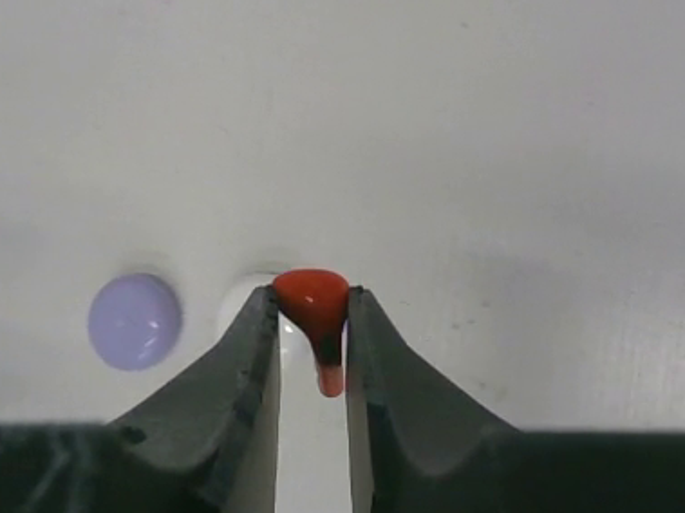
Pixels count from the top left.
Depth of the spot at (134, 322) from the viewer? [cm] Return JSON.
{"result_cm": 35.7}
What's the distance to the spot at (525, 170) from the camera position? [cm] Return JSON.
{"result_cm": 32.1}
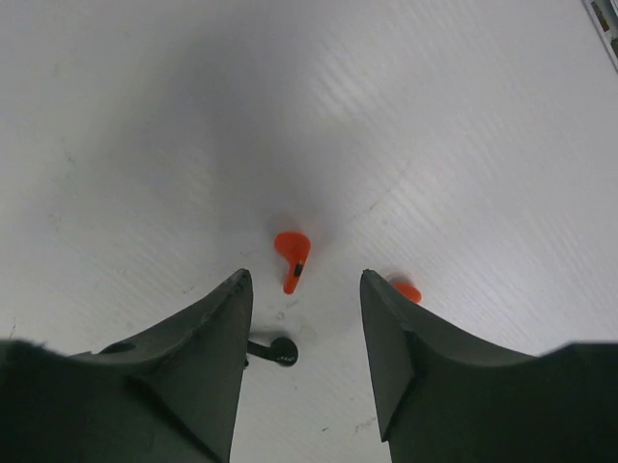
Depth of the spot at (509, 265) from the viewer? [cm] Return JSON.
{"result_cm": 19.0}
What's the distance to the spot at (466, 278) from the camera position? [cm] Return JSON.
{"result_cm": 19.2}
